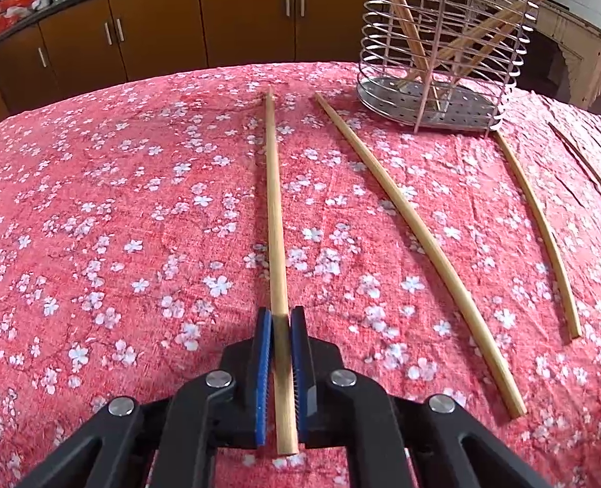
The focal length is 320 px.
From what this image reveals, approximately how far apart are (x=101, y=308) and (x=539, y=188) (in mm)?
303

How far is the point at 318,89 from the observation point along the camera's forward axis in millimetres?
264

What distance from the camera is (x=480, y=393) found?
0.360 ft

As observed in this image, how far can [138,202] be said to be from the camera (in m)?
0.171

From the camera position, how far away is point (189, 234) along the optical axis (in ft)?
0.516

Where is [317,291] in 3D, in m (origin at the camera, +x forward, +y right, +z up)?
(0.141, 0.008, -0.021)

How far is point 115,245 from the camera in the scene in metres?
0.151

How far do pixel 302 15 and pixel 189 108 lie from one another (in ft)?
3.762

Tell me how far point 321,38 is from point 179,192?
4.215ft

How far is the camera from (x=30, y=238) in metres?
0.150

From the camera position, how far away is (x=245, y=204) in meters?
0.172

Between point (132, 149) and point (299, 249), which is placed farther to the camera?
point (132, 149)

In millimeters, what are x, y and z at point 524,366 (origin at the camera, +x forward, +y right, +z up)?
(115, 108, -59)

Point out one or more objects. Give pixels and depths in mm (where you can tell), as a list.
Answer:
- wire rack [443,53]
- tablecloth [78,238]: 153 mm
- kitchen cabinets [160,33]: 992 mm
- chopstick [274,212]: 162 mm

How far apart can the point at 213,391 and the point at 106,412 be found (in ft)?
0.095

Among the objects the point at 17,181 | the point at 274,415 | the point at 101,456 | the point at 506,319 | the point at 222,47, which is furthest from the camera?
the point at 222,47

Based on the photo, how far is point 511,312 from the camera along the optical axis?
0.134 meters

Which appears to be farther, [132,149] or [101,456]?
[132,149]
